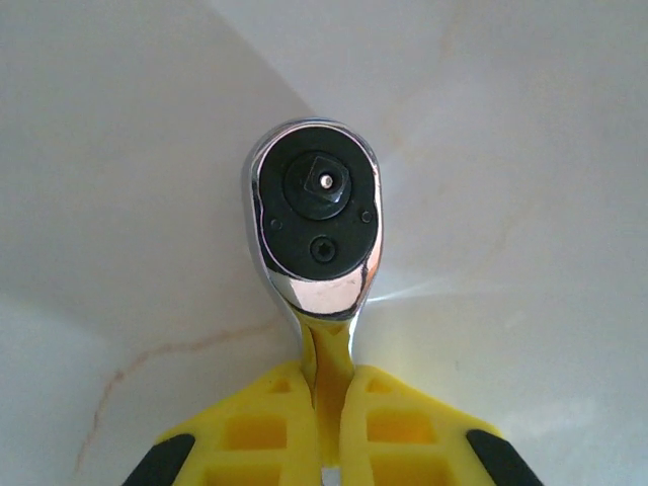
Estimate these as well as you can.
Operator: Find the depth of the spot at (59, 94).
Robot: About 84 millimetres.
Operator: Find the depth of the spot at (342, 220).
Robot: About 80 millimetres.
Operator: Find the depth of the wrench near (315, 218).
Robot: About 79 millimetres.
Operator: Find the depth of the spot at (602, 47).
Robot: About 88 millimetres.
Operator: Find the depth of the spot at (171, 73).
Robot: About 85 millimetres.
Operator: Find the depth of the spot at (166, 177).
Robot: About 87 millimetres.
